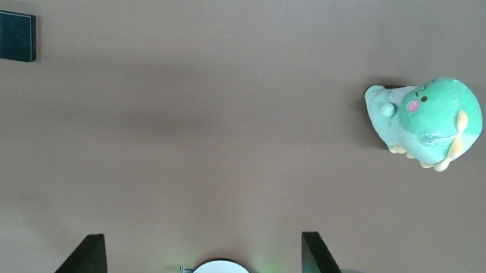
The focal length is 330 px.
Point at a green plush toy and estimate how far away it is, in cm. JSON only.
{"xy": [429, 122], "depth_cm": 45.6}
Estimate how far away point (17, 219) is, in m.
0.715
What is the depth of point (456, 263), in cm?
72.4
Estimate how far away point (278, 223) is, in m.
0.703
